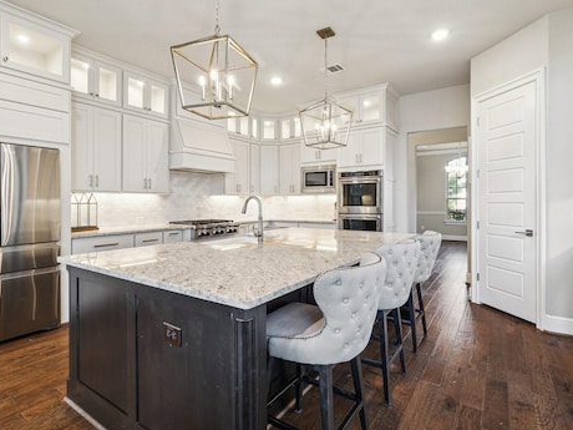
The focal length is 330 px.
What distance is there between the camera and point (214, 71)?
1.78 metres

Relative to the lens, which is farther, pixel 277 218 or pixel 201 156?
pixel 277 218

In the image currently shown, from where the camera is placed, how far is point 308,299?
93.0 inches

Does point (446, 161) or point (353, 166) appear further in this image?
point (446, 161)

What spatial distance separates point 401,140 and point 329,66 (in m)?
2.01

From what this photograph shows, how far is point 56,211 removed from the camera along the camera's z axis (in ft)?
10.3

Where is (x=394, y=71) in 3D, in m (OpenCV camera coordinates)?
(1.44, -1.92, 4.29)

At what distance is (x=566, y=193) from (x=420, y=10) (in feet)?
7.08

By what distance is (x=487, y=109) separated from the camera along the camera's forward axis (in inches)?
146

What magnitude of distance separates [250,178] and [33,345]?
395 centimetres

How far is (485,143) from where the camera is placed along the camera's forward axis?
374 cm

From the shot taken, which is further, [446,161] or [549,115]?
[446,161]

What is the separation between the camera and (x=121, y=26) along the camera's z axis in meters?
3.11

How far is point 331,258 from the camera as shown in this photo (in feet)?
6.46

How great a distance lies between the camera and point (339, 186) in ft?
17.2

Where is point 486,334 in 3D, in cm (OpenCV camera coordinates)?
(184, 109, 312)

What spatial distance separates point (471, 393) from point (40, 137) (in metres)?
4.06

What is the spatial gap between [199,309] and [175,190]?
3966 mm

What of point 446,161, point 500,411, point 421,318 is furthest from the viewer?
point 446,161

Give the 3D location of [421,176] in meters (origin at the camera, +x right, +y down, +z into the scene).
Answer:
(4.46, -1.31, 10.83)

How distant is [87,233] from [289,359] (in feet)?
9.69

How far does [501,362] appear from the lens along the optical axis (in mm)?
2606

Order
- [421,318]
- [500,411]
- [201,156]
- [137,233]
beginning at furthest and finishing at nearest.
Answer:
[201,156], [137,233], [421,318], [500,411]
